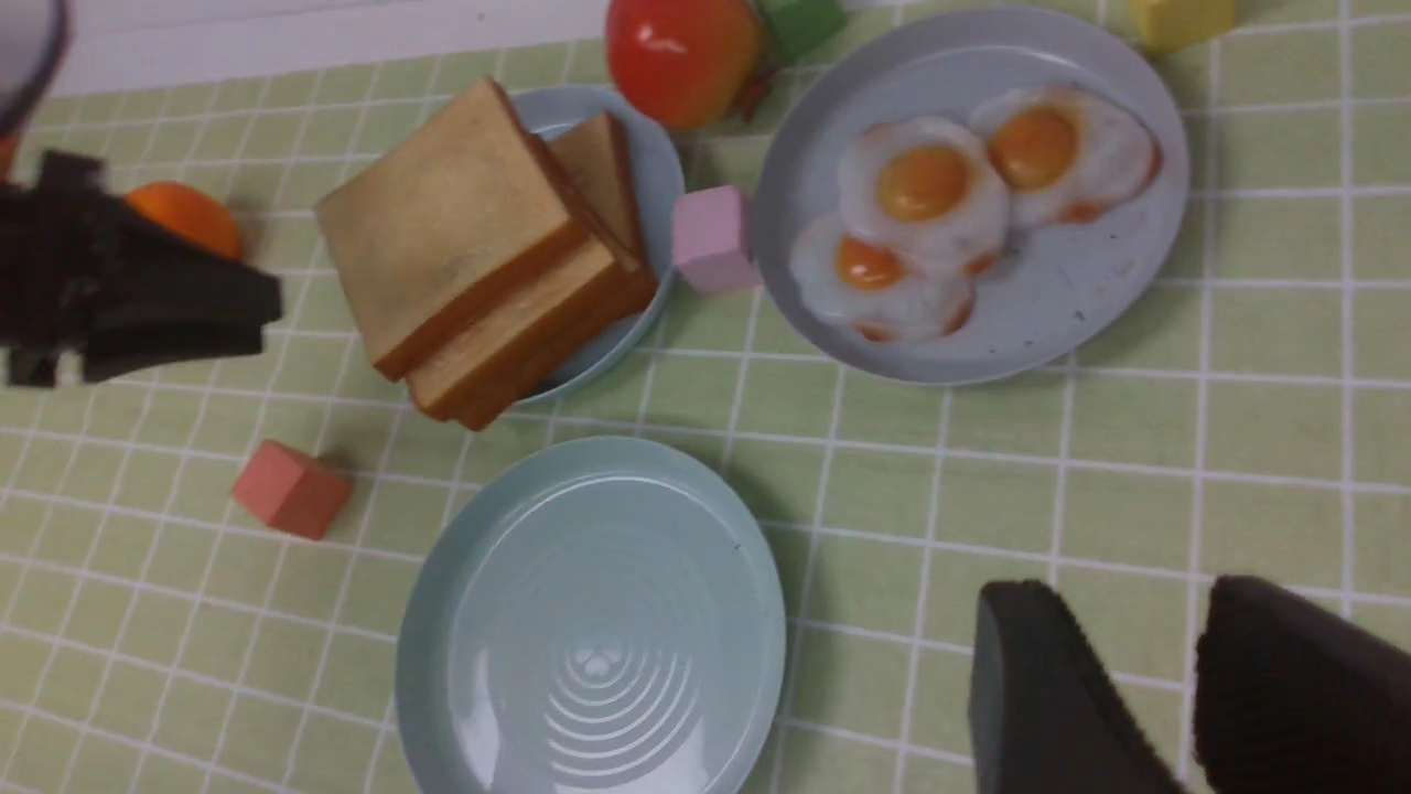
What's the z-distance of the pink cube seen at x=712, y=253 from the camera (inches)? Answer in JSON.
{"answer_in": 18.1}
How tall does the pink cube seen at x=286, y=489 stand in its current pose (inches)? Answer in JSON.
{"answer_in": 1.5}
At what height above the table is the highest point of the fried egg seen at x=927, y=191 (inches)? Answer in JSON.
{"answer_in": 1.0}
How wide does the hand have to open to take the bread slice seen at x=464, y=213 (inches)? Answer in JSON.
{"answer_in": 4.6}
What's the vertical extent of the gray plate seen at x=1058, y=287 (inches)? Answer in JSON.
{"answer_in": 0.7}
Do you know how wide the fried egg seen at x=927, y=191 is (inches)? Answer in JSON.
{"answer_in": 2.9}
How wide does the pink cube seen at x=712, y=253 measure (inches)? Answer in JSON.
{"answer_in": 1.4}
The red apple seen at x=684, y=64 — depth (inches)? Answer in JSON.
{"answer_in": 18.6}
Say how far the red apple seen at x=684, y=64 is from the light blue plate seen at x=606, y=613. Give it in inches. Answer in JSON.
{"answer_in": 10.2}
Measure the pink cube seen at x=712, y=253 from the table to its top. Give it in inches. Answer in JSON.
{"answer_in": 1.5}
